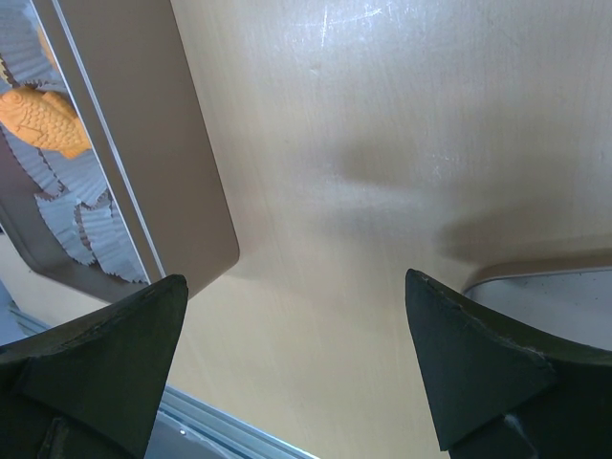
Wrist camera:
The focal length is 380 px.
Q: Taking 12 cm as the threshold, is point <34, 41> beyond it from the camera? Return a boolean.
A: True
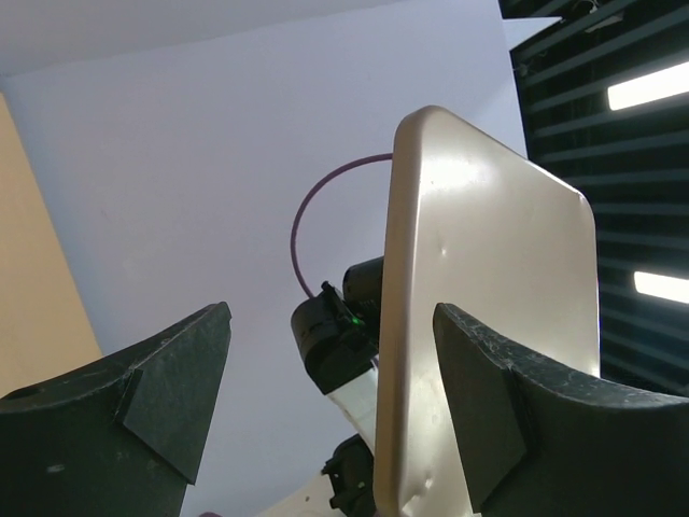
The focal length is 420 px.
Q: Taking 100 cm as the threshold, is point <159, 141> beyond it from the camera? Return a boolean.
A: False
